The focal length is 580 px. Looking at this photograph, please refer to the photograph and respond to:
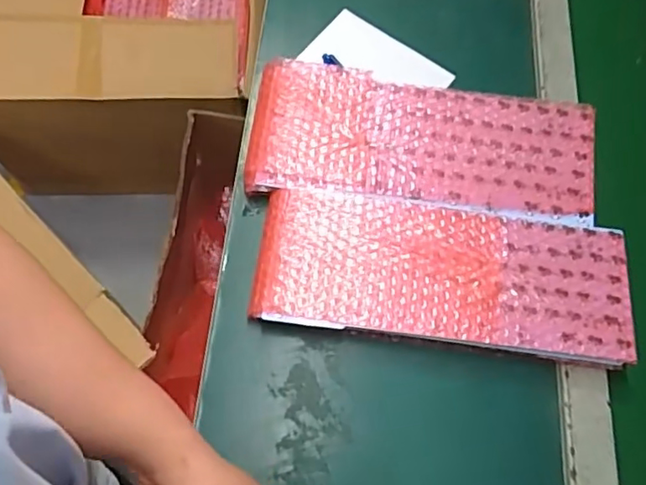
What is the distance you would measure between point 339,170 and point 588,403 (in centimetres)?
29.2

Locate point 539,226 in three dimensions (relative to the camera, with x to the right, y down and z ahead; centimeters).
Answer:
(19.3, -1.5, 51.9)

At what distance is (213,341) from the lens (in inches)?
19.58

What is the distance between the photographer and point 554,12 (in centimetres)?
66.1

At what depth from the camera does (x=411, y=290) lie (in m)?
0.48

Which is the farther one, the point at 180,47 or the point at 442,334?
the point at 180,47

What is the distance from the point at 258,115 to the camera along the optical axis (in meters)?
0.55

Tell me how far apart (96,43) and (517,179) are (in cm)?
90.8

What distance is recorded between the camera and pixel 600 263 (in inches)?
20.17

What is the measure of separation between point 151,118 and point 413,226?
735mm

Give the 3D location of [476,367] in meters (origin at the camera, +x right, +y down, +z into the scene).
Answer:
(0.136, 0.111, 0.515)

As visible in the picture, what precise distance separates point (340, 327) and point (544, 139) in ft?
0.88

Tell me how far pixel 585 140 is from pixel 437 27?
0.689 feet

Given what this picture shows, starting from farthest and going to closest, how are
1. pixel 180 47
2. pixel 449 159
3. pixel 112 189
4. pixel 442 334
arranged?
pixel 112 189 > pixel 180 47 > pixel 449 159 > pixel 442 334

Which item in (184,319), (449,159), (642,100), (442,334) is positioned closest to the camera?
(442,334)

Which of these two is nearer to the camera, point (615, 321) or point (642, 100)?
point (615, 321)

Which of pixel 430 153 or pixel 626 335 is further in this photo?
pixel 430 153

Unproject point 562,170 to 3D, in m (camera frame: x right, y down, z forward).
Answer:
(0.224, -0.067, 0.543)

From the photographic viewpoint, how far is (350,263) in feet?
1.62

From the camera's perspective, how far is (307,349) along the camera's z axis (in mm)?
496

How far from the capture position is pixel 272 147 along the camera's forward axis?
53.3cm

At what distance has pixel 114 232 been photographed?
4.565ft

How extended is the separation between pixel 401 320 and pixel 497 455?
0.516 ft
